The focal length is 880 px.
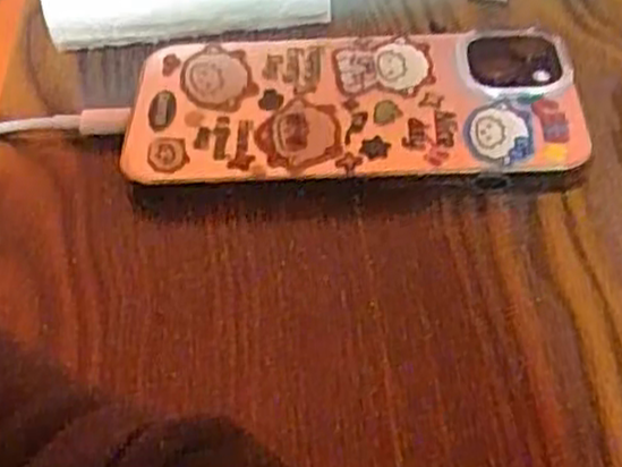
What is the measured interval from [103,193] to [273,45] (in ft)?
0.255

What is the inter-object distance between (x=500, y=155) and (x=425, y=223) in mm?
31

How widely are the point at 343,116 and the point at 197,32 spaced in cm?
7.2

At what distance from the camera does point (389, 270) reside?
24.6 cm

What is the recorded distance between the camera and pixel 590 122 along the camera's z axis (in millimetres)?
272

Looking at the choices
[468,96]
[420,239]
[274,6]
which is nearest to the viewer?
[420,239]

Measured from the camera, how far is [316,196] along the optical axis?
25.8 centimetres

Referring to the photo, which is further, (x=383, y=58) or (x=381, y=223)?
(x=383, y=58)

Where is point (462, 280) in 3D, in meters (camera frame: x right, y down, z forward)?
(0.042, 0.013, 0.244)

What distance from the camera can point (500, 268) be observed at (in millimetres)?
245

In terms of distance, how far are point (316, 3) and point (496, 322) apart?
0.135m

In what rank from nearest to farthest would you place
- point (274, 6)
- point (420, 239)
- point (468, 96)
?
point (420, 239)
point (468, 96)
point (274, 6)

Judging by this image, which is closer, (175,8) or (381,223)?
(381,223)

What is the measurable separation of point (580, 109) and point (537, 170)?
3.1 cm

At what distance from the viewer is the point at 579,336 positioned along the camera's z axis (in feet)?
0.758

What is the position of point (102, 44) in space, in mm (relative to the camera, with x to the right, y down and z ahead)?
(-74, -67, 315)

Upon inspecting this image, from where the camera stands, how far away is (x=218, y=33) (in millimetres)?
313

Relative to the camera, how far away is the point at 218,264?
0.819ft

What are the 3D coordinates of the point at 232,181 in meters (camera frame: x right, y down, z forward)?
(-0.023, -0.015, 0.260)

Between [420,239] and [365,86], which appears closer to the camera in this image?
[420,239]

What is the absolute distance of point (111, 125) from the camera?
283 millimetres

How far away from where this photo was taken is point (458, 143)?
0.864ft

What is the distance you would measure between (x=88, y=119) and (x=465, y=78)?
0.401 feet
